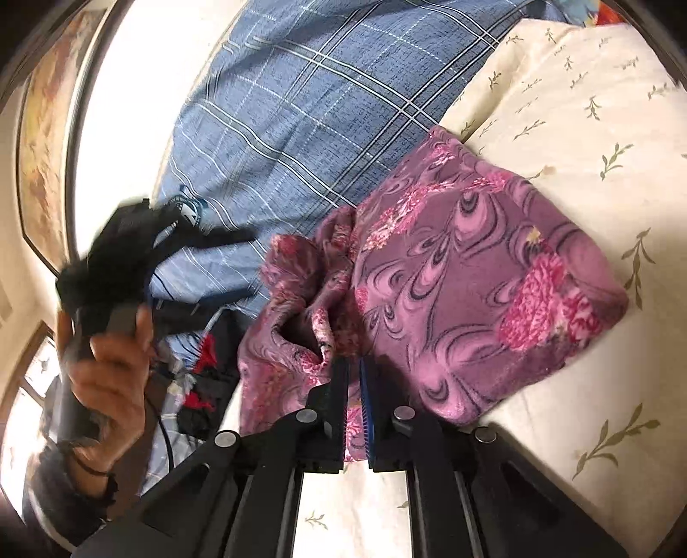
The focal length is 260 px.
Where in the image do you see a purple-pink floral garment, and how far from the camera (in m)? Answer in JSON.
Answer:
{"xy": [472, 279], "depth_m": 0.090}

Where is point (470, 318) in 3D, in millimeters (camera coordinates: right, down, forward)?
(43, 9, 85)

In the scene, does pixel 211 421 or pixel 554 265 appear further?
pixel 211 421

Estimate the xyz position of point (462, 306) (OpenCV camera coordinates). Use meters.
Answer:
(0.042, 0.005, 0.090)

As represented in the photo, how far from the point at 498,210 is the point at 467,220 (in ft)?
0.055

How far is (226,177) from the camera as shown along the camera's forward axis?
1.196 feet

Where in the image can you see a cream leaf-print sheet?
(600, 107)

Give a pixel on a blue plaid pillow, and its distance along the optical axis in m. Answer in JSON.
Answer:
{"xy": [301, 120], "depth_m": 0.285}

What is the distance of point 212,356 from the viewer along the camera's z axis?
488 mm

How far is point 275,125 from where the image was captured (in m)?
0.300

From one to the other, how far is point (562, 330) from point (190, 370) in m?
0.813

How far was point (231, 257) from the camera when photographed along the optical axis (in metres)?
0.431

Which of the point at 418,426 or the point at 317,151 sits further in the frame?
the point at 317,151

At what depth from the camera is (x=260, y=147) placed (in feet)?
1.055

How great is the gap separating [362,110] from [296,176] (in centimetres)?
12.5

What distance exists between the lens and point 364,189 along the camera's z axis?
31.2 centimetres

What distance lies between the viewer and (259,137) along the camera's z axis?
31.6cm

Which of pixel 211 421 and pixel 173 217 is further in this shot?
pixel 211 421

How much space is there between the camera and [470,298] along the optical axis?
0.289 feet

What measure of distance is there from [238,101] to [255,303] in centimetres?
34.9
